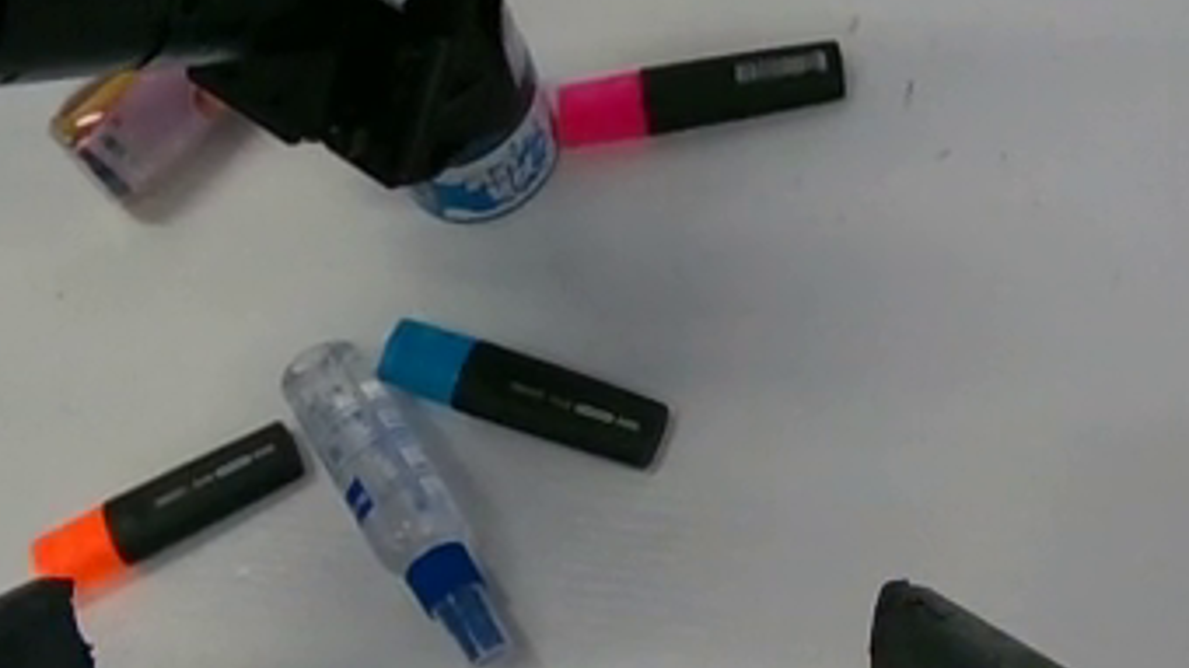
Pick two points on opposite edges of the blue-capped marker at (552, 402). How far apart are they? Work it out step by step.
Real size: about 10.7 cm
Edge pixels: (383, 346), (665, 440)
Apparent size = sqrt((665 - 383)^2 + (440 - 346)^2) = 297 px
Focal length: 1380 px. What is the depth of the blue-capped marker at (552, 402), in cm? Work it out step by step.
Distance = focal length * real size / apparent size = 1380 * 10.7 / 297 = 49.7 cm
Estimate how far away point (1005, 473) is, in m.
0.432
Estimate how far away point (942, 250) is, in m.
0.466
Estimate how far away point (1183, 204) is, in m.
0.449
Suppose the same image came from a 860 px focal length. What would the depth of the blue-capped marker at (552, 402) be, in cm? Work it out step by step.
Distance = focal length * real size / apparent size = 860 * 10.7 / 297 = 31.0 cm
